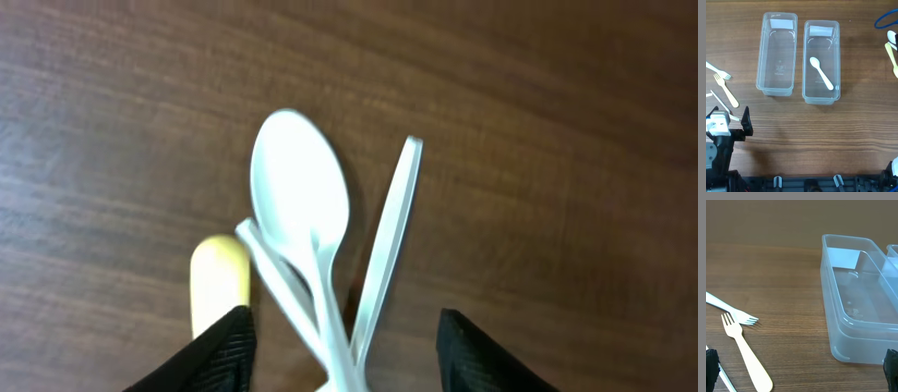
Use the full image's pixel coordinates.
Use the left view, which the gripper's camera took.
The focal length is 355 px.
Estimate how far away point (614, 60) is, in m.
0.197
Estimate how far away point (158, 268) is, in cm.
14.1
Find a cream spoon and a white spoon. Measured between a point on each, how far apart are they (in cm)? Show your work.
Cream spoon: at (219, 276), depth ≈ 14.0 cm
White spoon: at (300, 196), depth ≈ 14.6 cm
Offset in the image plane ≈ 4.5 cm
Depth offset = 14.6 - 14.0 = 0.6 cm
Straight-line distance = √(offset in the image plane² + depth offset²) = √(4.5² + 0.6²) = 4.5 cm
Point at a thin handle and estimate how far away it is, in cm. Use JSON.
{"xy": [395, 207], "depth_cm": 16.2}
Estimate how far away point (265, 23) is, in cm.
16.0
